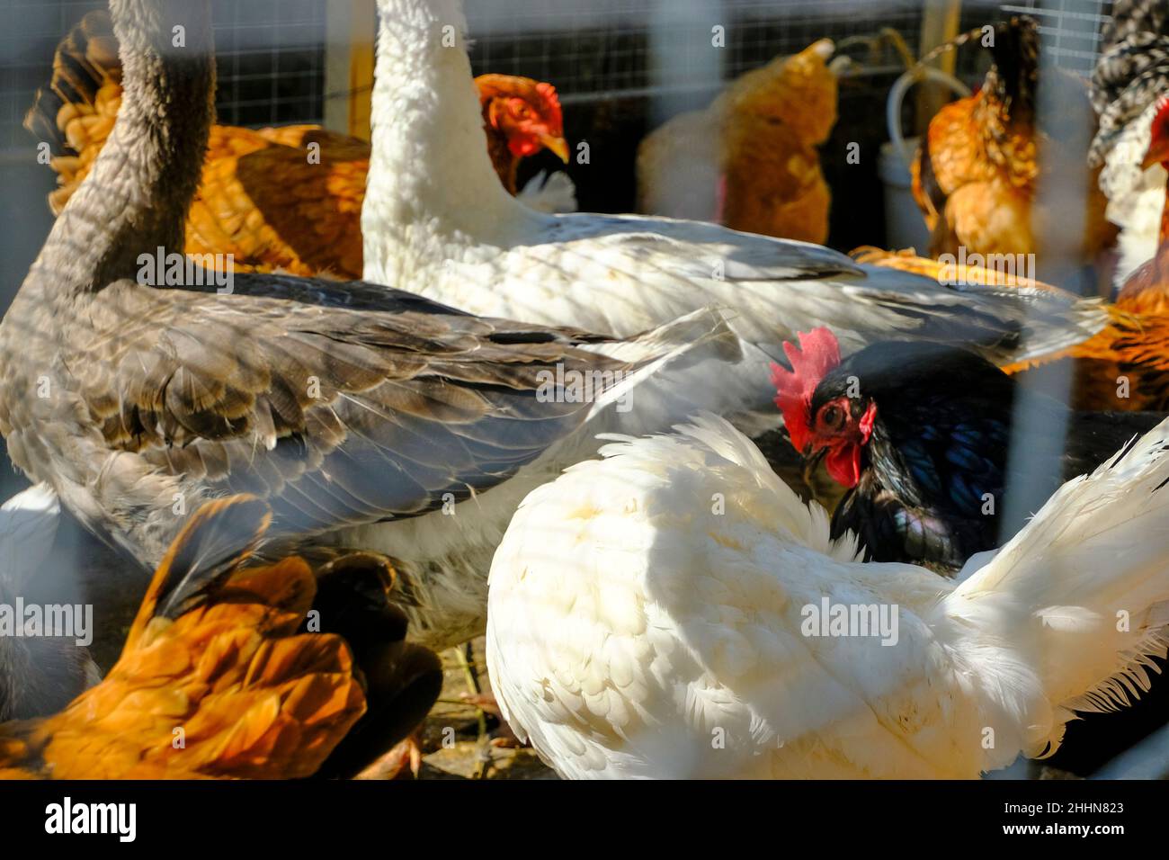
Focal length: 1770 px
nearer to lens (pixel (16, 546) / the golden brown hen near (268, 165))	Pixel (16, 546).
depth order pixel (13, 445) vs pixel (846, 160) - farther	Pixel (846, 160).
lens-to-pixel (181, 598) distance	105.4 cm.
distance from pixel (846, 160) to the golden brown hen near (268, 165)	52.3 cm.
straight-line distance pixel (16, 546) to pixel (13, 445)	6.3 cm.
